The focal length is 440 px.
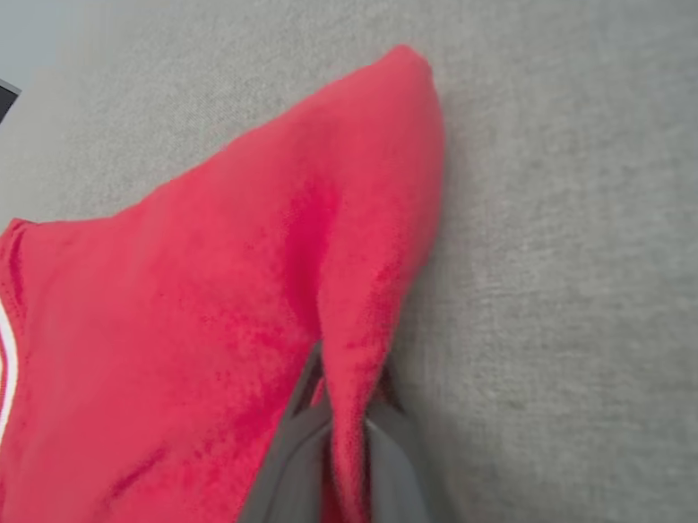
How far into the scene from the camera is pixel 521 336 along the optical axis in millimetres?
79

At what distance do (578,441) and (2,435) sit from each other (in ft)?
0.650

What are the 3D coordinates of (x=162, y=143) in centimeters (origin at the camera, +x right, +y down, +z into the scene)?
(-8.0, -5.0, 19.4)

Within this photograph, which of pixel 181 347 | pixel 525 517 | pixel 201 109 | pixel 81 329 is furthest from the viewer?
pixel 201 109

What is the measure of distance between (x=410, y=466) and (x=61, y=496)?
0.119 meters

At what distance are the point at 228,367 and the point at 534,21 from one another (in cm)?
10.3

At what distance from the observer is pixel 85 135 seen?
0.838 ft

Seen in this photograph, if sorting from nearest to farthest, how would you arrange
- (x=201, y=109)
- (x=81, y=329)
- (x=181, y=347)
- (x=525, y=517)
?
1. (x=525, y=517)
2. (x=181, y=347)
3. (x=81, y=329)
4. (x=201, y=109)

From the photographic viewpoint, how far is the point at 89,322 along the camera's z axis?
0.459ft

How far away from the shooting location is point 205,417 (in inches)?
4.08

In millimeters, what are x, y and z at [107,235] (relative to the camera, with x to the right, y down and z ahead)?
(-85, -9, 156)

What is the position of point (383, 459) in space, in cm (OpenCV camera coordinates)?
(0.6, 3.2, 6.8)

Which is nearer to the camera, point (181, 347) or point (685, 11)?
point (685, 11)

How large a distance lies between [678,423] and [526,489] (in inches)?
1.00

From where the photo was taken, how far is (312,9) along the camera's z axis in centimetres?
15.5

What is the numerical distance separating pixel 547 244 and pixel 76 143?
0.273m

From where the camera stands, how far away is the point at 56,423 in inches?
5.29

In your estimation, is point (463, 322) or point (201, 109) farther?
point (201, 109)

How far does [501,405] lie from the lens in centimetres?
7.8

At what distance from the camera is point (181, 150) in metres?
0.180

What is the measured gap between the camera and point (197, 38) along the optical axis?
204 mm

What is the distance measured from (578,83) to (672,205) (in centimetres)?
3.0

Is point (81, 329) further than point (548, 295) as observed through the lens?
Yes
